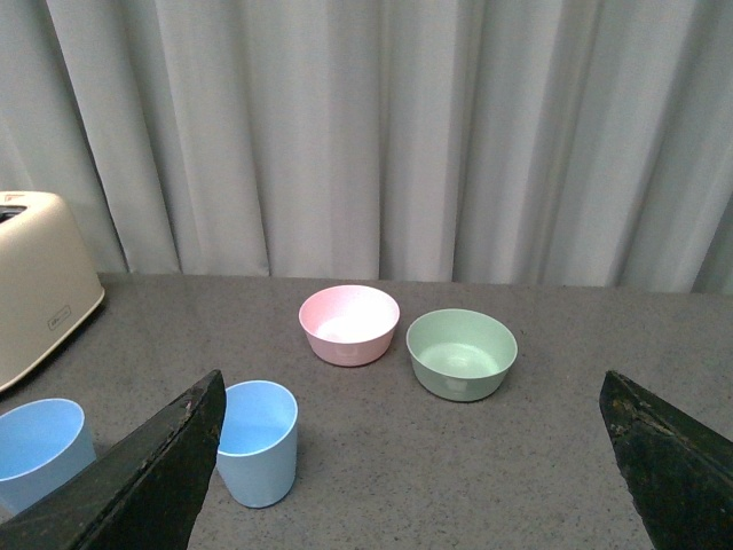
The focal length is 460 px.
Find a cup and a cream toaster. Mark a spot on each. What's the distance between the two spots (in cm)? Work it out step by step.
Cup: at (255, 458), depth ≈ 33.3 cm
Cream toaster: at (52, 289), depth ≈ 54.1 cm
Difference in the image plane ≈ 31.9 cm
Depth difference = 54.1 - 33.3 = 20.8 cm
Straight-line distance = sqrt(difference in the image plane^2 + depth difference^2) = sqrt(31.9^2 + 20.8^2) = 38.1 cm
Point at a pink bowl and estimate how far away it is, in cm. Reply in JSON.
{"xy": [347, 320], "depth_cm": 60.2}
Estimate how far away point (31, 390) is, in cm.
50.5
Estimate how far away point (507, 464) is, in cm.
41.4
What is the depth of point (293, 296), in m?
0.670
